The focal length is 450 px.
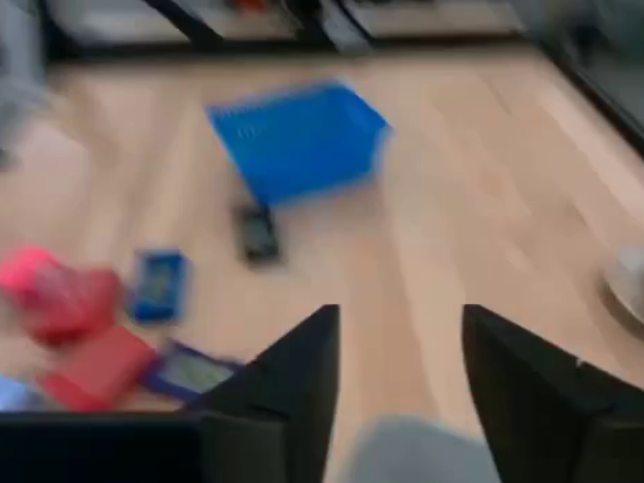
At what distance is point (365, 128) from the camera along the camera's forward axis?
1.523ft

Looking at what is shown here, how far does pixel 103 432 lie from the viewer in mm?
36

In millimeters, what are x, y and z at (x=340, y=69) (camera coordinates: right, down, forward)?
(28, -252, 654)

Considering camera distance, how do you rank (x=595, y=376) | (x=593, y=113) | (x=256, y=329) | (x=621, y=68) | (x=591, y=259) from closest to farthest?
(x=595, y=376) → (x=256, y=329) → (x=591, y=259) → (x=593, y=113) → (x=621, y=68)

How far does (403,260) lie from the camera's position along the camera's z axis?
15.19 inches

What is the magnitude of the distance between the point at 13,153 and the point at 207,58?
11.43 inches

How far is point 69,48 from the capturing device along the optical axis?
654 mm

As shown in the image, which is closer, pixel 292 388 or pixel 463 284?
pixel 292 388

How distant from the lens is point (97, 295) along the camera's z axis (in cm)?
33.8

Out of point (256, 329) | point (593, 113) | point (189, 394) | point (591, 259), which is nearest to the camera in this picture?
point (189, 394)

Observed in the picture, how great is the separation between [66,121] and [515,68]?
2.013ft

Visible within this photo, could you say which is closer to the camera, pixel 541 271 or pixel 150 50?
pixel 541 271

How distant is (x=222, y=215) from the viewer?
1.432 feet

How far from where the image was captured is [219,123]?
0.46 metres

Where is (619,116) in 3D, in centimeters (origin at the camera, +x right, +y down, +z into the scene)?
(36.4, -15.4, 51.5)

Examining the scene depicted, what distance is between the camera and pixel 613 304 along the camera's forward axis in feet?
1.10

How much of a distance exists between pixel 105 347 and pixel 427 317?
0.751ft

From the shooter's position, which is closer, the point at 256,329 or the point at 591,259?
the point at 256,329

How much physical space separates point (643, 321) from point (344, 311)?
0.22 meters

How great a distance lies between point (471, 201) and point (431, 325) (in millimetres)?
157

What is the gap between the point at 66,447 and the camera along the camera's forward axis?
37 millimetres

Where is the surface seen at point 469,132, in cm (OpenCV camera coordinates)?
(17.8, -13.1, 52.3)

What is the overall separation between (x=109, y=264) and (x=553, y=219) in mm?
409
